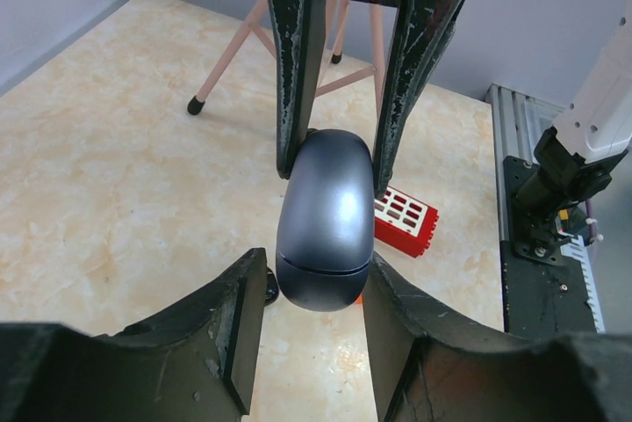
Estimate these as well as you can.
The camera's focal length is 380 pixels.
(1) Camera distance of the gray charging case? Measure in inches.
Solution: approximately 4.2 inches
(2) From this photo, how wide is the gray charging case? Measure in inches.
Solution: approximately 1.1 inches
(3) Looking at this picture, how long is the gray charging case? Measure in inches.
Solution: approximately 2.3 inches
